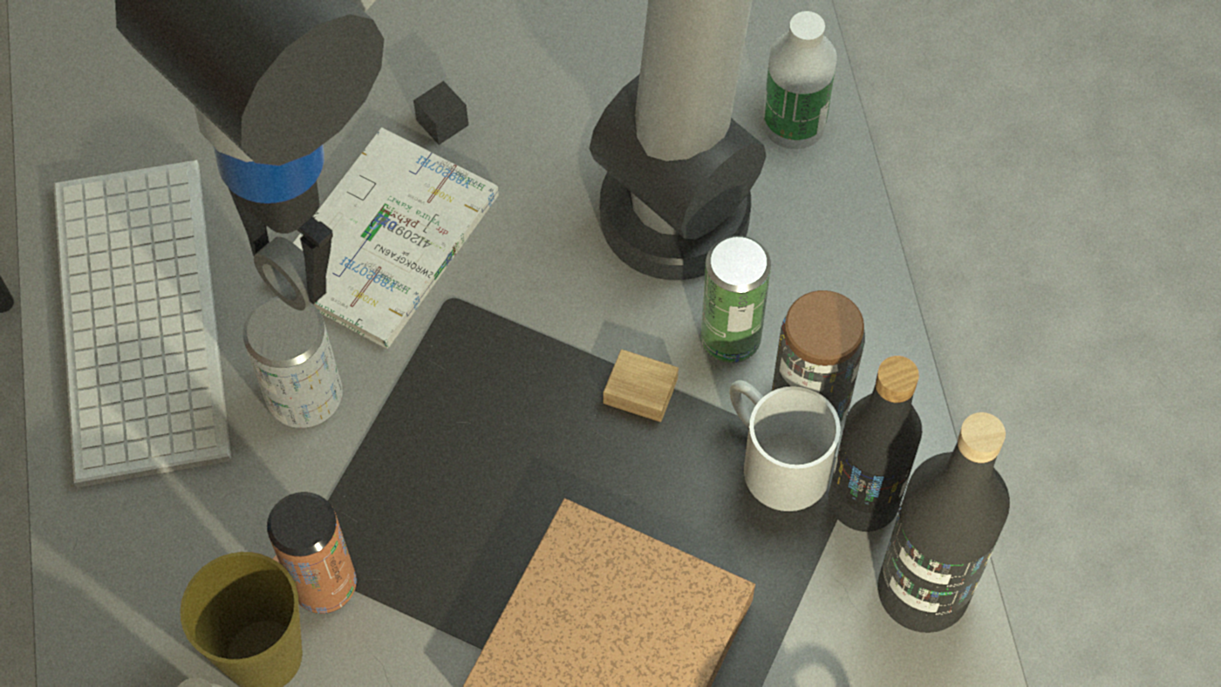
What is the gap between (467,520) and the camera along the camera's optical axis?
5.387 feet

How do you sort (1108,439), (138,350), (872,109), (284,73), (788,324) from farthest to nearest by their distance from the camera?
(872,109)
(1108,439)
(138,350)
(788,324)
(284,73)

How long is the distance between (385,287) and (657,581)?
1.213 ft

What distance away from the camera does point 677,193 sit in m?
1.63

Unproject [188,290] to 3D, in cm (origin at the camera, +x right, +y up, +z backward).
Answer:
(-36.9, 4.6, -172.8)

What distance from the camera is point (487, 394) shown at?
1.70m

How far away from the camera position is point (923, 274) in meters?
2.47

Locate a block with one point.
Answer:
(440,112)

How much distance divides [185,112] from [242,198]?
0.63m

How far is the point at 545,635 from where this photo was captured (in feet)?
5.10

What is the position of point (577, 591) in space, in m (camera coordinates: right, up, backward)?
(-0.026, -0.197, -1.572)

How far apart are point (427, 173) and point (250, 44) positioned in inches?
28.97

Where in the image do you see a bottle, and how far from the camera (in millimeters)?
(877, 450), 1505 millimeters

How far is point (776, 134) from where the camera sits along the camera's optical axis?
1803 mm

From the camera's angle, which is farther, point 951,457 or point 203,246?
point 203,246

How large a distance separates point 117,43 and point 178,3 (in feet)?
2.77

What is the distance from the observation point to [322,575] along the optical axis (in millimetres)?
1532

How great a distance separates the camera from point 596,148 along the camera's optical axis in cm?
167.9

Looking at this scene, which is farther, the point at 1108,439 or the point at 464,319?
the point at 1108,439
